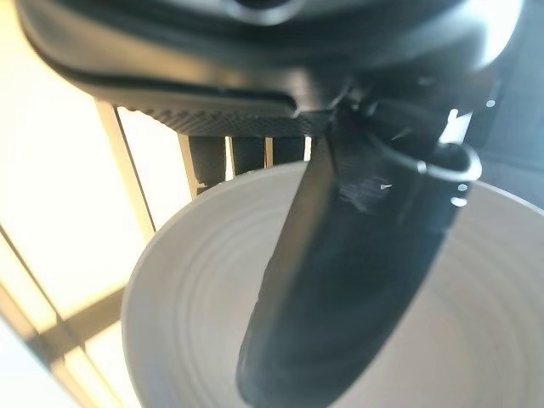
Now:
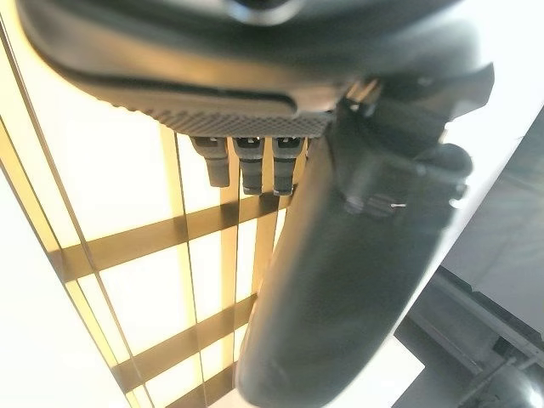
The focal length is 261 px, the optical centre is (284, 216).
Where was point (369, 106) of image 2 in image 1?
on the gripper
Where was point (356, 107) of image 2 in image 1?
on the gripper
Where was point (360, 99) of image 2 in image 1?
on the gripper
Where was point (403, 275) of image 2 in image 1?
on the gripper
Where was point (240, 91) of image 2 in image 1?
on the gripper
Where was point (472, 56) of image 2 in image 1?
on the gripper
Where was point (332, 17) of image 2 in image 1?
on the gripper
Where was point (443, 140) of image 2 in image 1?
on the gripper
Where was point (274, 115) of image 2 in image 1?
on the gripper
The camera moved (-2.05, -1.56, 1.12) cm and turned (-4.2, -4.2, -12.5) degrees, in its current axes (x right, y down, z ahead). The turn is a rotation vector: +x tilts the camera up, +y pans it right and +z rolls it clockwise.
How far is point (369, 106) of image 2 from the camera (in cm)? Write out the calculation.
Match in image 1: it moves with the camera, so can't triangulate
Estimated depth ≈ 5.2 cm
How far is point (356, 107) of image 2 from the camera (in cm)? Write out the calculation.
Match in image 1: it moves with the camera, so can't triangulate
Estimated depth ≈ 5.3 cm
